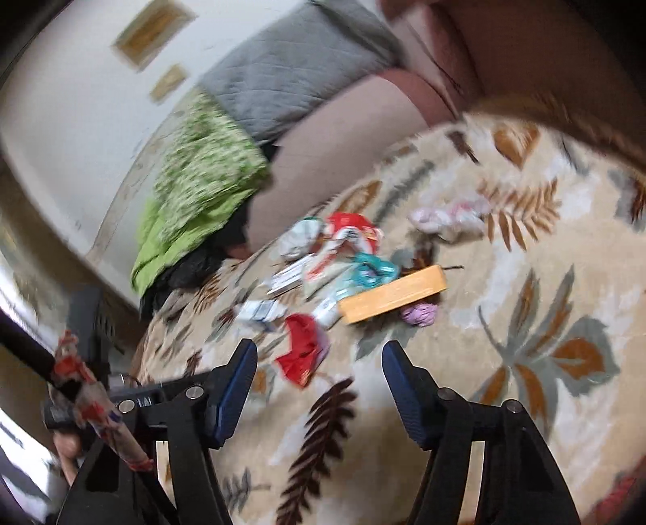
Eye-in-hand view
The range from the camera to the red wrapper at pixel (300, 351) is 275 mm.
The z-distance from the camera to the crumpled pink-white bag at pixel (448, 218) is 241 mm.
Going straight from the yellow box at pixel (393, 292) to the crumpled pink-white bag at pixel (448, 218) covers 113 mm.
